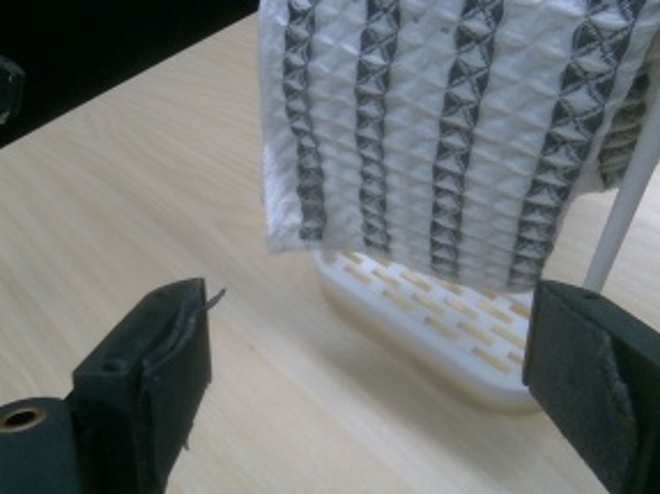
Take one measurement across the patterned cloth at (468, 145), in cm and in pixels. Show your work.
Real size ≈ 14.7 cm
Edge pixels: (265, 145), (633, 145)
Size in the image = 633 − 265 = 368 px
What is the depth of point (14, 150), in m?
0.497
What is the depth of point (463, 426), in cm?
25.3
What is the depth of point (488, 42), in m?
0.148
